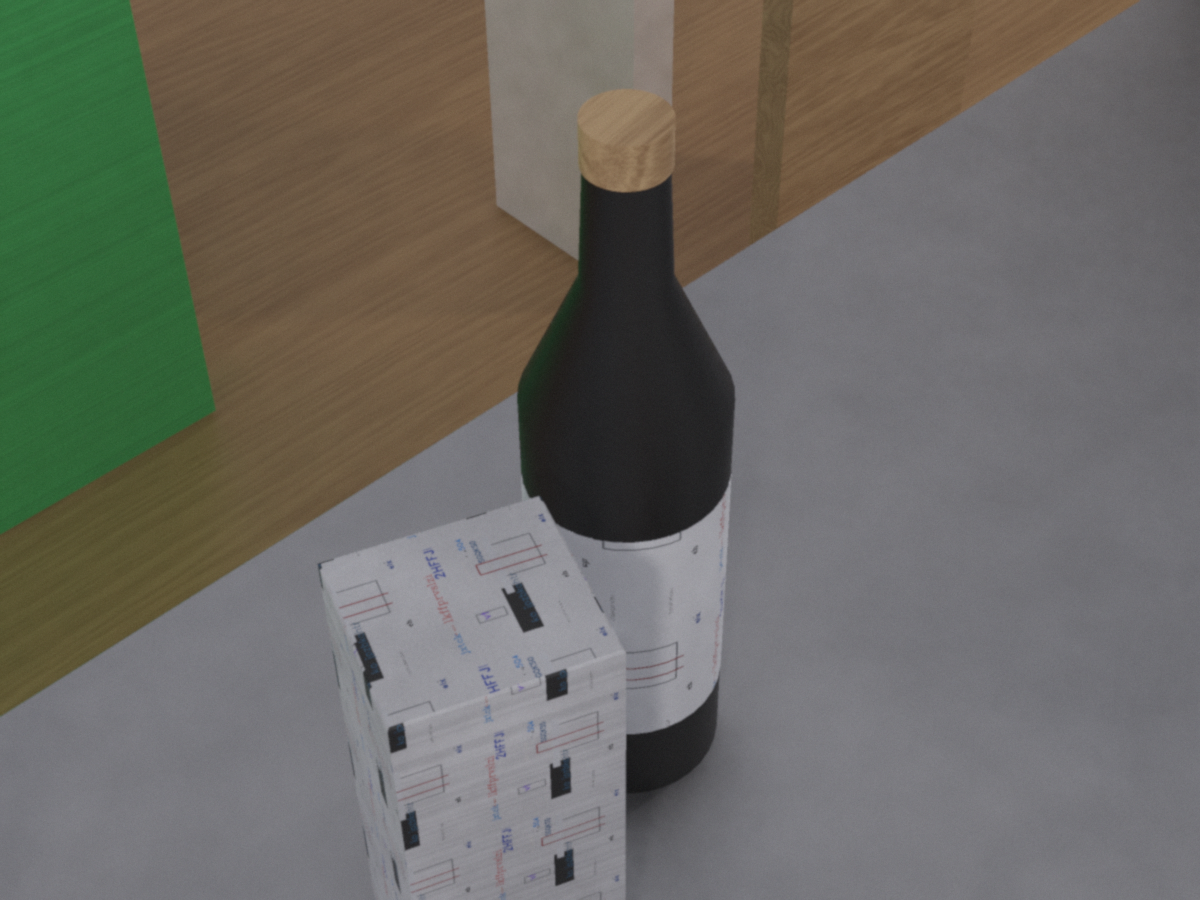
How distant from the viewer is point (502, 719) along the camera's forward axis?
56.1 cm

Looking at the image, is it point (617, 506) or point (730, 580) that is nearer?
point (617, 506)

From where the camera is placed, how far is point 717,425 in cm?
64.2

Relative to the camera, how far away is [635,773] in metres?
0.753

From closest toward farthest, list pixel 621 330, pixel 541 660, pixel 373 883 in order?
pixel 541 660 → pixel 621 330 → pixel 373 883

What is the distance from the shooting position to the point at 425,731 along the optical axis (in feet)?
1.804

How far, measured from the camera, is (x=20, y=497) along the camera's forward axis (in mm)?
2014

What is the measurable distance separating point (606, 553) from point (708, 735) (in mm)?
140

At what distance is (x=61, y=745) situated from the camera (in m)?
0.782

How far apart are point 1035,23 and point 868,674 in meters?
2.103

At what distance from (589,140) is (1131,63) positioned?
0.658m

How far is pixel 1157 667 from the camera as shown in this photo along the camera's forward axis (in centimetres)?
80.5

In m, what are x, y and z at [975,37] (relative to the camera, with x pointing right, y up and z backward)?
(0.535, 0.587, -2.693)

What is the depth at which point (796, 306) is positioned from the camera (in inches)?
38.36

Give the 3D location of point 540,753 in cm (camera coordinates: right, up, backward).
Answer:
(-1.8, -9.3, -58.0)

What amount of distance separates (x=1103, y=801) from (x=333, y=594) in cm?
34.9

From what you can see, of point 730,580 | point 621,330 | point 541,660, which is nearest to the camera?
point 541,660

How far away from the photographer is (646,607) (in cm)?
68.2

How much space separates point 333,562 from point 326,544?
0.275m

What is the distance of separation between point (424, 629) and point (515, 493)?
0.315 meters

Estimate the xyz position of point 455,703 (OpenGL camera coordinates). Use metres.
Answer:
(-0.042, -0.074, -0.549)

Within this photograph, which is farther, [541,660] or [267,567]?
[267,567]

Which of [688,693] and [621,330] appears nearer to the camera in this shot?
[621,330]
